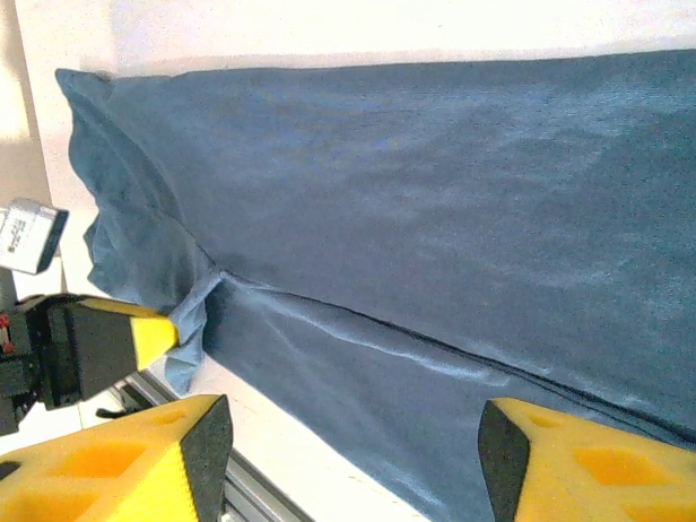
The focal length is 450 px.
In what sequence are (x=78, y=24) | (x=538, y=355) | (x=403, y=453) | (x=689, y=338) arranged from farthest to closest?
(x=78, y=24) → (x=403, y=453) → (x=538, y=355) → (x=689, y=338)

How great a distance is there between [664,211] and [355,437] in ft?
0.669

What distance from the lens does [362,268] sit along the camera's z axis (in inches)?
9.16

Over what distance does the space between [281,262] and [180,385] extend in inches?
7.87

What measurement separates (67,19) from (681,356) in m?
0.515

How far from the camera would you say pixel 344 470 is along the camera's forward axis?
11.27 inches

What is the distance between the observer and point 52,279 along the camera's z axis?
2.078 ft

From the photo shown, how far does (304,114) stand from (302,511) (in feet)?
0.942

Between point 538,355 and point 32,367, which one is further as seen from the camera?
point 32,367

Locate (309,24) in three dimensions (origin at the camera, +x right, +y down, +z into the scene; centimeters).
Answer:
(-1.9, -11.7, 21.6)

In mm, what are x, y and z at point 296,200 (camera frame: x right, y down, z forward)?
(-29, -34, 253)

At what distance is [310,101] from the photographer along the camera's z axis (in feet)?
0.747

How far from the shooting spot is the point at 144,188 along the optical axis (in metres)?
0.376

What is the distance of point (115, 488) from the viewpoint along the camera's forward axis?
57 mm

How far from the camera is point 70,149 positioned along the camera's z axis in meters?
0.444

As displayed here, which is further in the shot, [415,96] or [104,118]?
[104,118]

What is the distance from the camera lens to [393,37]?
0.617 ft

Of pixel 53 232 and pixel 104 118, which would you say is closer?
pixel 53 232

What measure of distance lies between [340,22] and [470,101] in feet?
0.253

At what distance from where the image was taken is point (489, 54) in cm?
16.4

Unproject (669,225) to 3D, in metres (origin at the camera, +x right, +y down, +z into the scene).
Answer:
(0.103, -0.011, 0.140)

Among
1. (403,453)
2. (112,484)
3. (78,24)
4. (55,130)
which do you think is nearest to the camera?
(112,484)

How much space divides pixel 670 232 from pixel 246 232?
227mm
